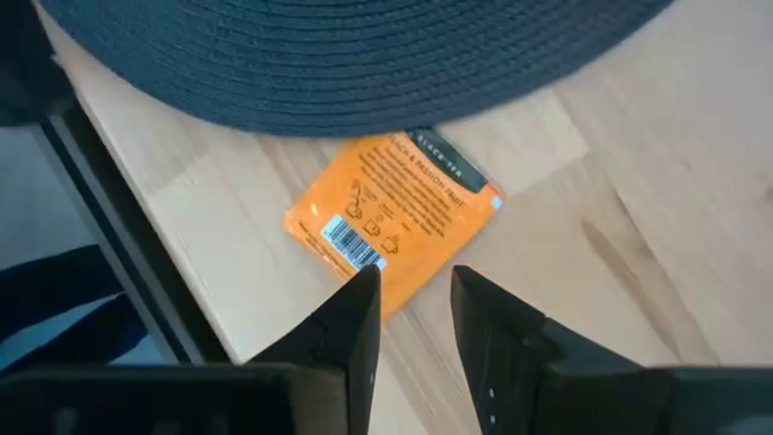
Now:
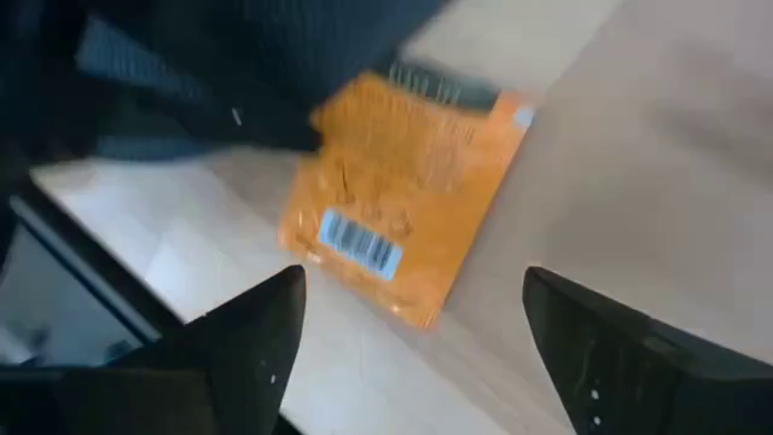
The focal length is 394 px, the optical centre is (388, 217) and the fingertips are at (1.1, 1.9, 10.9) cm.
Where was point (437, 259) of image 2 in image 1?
[408, 277]
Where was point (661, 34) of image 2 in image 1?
[600, 183]
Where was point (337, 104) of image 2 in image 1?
[372, 143]
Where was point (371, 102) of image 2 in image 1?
[397, 152]
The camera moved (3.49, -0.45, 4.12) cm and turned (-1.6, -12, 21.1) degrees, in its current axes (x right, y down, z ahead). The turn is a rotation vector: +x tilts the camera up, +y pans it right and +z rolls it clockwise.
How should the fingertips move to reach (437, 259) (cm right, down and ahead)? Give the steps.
Match in image 1: (408, 277)
Lens distortion: small
Corrected for the turn = (408, 277) rotated by (1.6, 12, -21.1) degrees = (510, 241)
Parallax in x = 510 − 437 = 73 px
Pixels from centre = 510 − 388 = 122 px
Depth = (focal length × move right − pixels from centre × move ahead) ÷ parallax = (394 × 3.49 − 122 × 4.12) ÷ 73 = (1375.06 − 502.64) ÷ 73 = 872.42 ÷ 73 = 12.0 cm
Right of the camera = (x − centre x) × depth ÷ focal length = (437 − 388) × 12.0 ÷ 394 = 1.5 cm
Down from the camera = (y − centre y) × depth ÷ focal length = (259 − 217) × 12.0 ÷ 394 = 1.3 cm
From the fingertips = (right, down, depth) − fingertips = (1.5, 1.3, 12.0) − (1.1, 1.9, 10.9) = (0.4, -0.6, 1.1) cm
Would closing now pinch that exact spot? maybe
